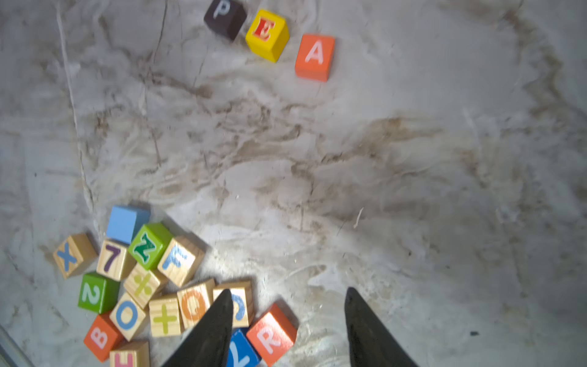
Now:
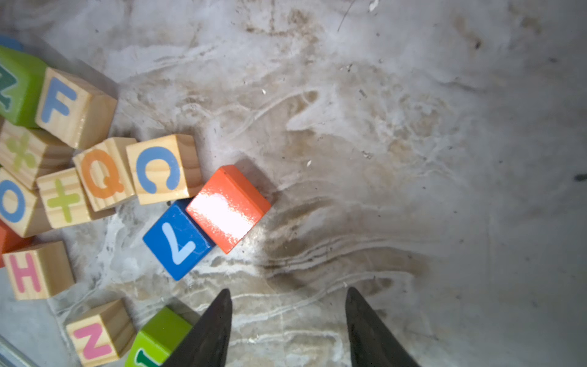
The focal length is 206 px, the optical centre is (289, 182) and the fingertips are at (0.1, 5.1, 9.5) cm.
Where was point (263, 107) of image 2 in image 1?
[294, 270]
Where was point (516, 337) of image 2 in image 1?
out of view
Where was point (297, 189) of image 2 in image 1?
[313, 322]
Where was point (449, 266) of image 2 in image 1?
out of view
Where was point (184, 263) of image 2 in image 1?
out of view
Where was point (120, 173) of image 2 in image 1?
[206, 306]
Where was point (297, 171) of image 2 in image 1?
[313, 311]
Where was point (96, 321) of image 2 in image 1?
out of view
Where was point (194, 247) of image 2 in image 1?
[249, 360]
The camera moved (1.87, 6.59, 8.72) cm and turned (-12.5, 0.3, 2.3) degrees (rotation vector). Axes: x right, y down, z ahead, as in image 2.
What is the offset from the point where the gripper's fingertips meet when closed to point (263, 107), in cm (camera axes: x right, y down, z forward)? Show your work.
Match in image 1: (294, 270)
Lens distortion: small, but non-square pixels can throw off triangulation
Depth ≈ 10.4 cm
Right of the camera ≈ -1.3 cm
Down from the camera ≈ -3.5 cm
From the fingertips = (right, down, depth) - fingertips = (-1.3, -3.5, 10.4) - (0.1, 5.1, 9.5) = (-1.4, -8.6, 0.9) cm
If I closed now, would that point be between the fingertips? no
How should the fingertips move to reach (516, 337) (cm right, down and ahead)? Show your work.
Match in image 1: out of view, so can't triangulate
Depth ≈ 9.7 cm
Right of the camera ≈ 10.8 cm
Down from the camera ≈ 6.8 cm
From the fingertips = (right, down, depth) - fingertips = (10.8, 6.8, 9.7) - (0.1, 5.1, 9.5) = (10.7, 1.7, 0.2) cm
If I closed now, would that point be between the fingertips? no
